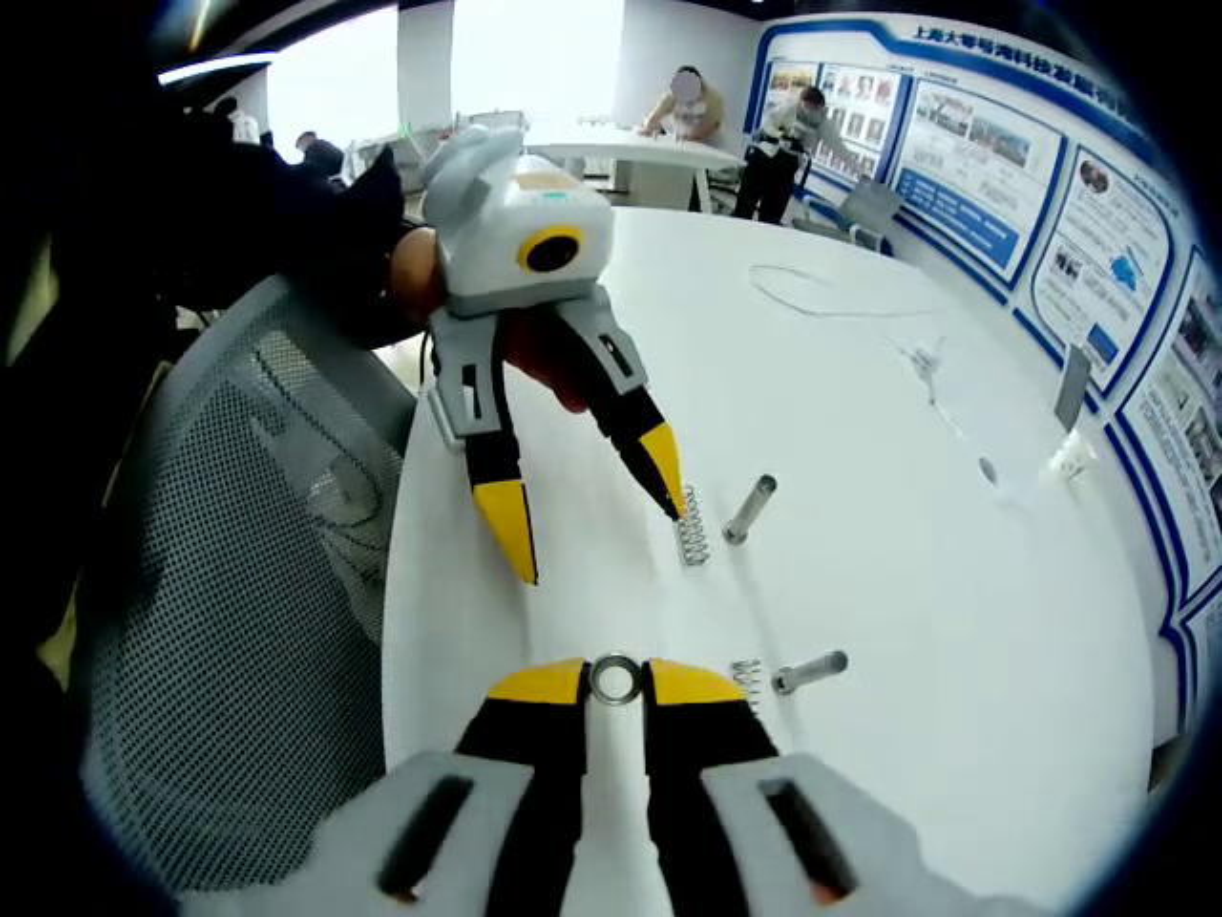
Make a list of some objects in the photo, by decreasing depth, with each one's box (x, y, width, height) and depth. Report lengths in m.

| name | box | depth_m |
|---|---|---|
| white desk | [525, 122, 218, 90] | 1.638 |
| metal cylinder pin | [722, 474, 55, 70] | 0.245 |
| metal spring | [674, 485, 36, 80] | 0.243 |
| metal spring | [731, 659, 31, 52] | 0.200 |
| metal cylinder pin | [771, 651, 77, 44] | 0.189 |

